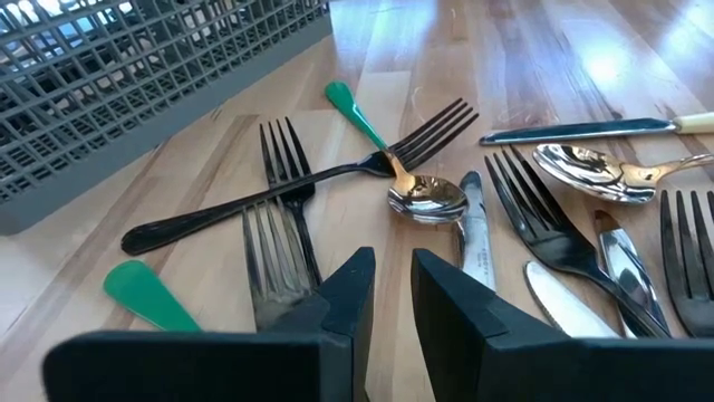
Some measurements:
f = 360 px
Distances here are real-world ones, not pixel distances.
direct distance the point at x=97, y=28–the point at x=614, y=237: 12.2 in.
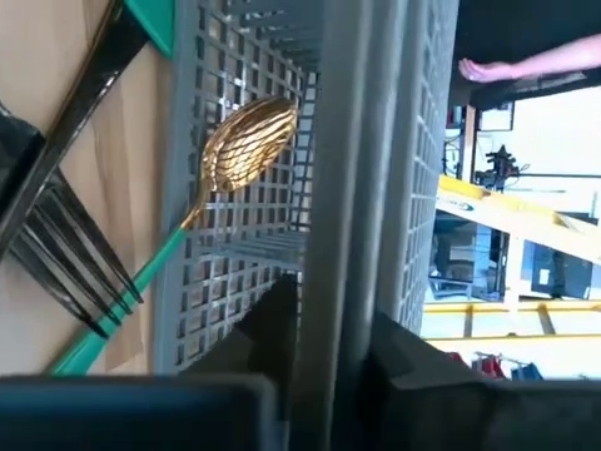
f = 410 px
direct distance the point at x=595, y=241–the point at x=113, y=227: 66.9 in.
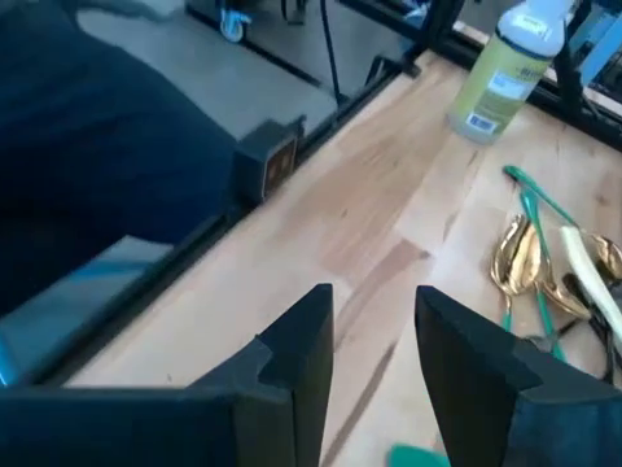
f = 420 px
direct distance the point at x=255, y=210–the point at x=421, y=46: 17.4 in.
